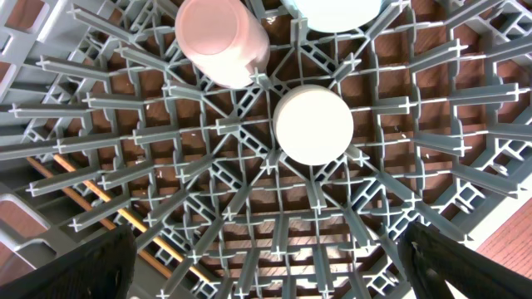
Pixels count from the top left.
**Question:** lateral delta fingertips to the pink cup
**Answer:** 3.2cm left

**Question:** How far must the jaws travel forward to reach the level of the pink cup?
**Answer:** approximately 13.8cm

